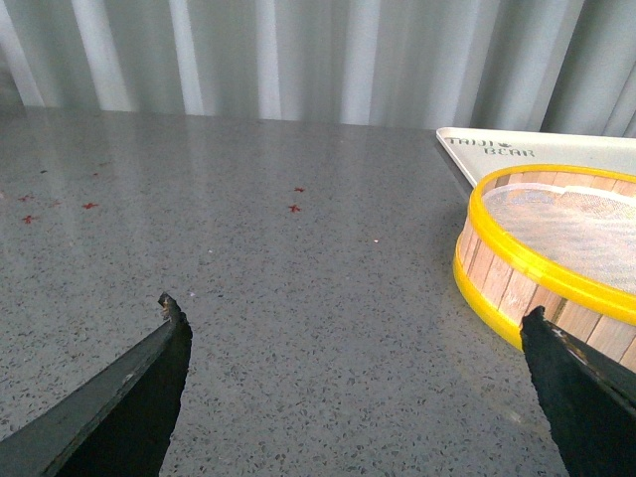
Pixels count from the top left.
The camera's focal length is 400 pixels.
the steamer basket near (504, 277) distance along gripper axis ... 13.6 centimeters.
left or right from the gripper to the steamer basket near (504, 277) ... Right.
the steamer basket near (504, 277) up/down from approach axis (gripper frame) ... Down 7.9 centimeters.
